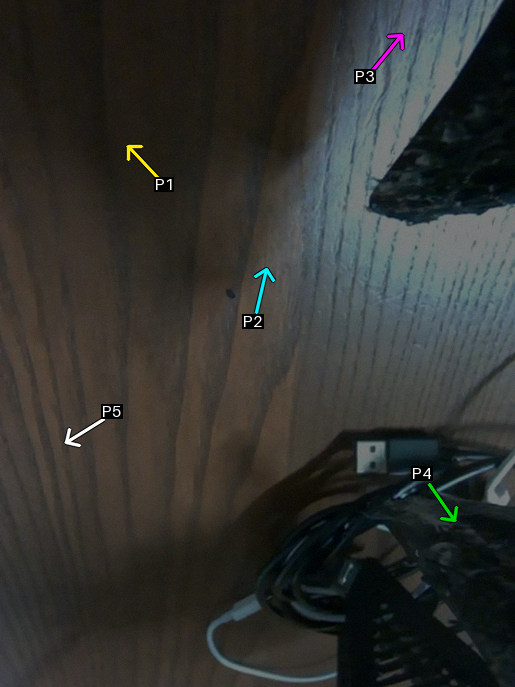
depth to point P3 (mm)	111
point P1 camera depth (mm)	115
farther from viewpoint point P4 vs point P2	point P2
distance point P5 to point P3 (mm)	154
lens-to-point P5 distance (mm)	160
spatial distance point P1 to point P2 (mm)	48
